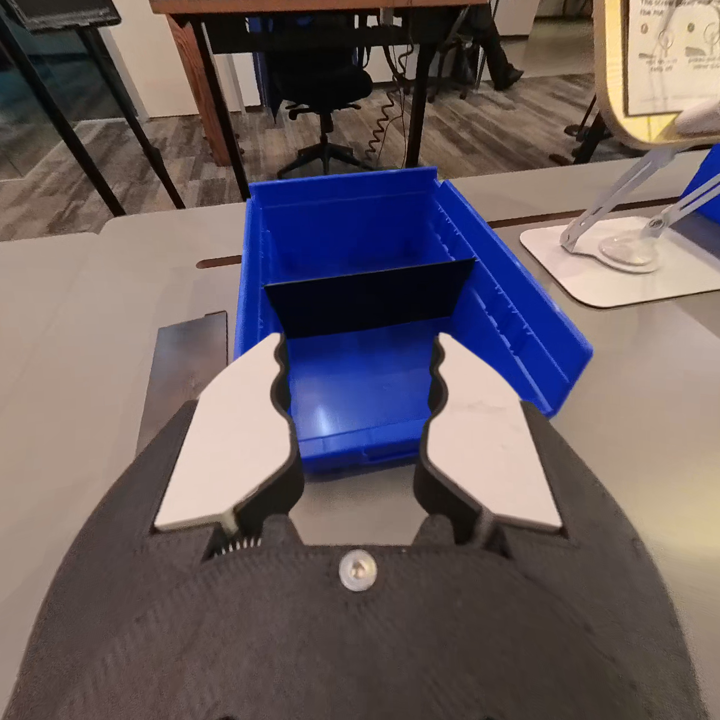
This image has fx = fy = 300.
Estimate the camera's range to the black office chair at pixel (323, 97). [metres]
1.665
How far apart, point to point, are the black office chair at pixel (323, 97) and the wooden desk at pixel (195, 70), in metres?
0.895
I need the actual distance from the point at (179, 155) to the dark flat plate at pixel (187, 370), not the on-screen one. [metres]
2.992
